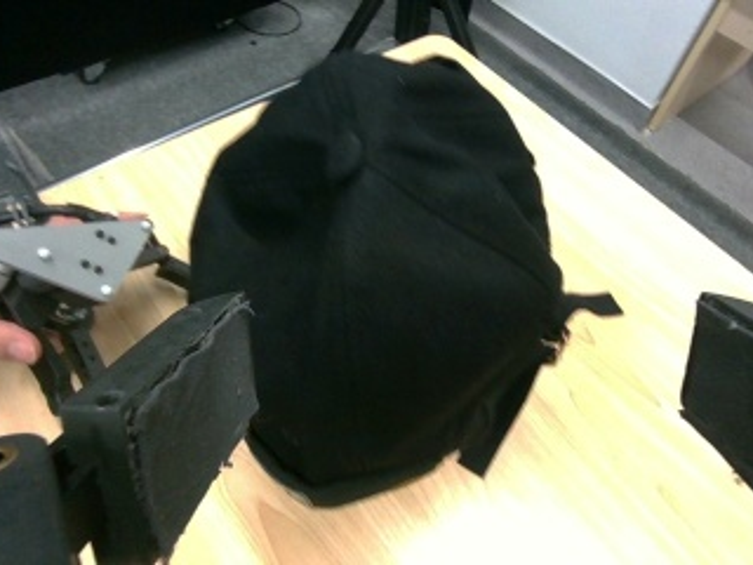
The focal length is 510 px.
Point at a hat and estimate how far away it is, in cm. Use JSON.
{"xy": [372, 220], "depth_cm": 16.2}
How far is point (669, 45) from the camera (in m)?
1.339
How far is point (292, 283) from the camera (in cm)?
18.9
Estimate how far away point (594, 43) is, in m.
1.496
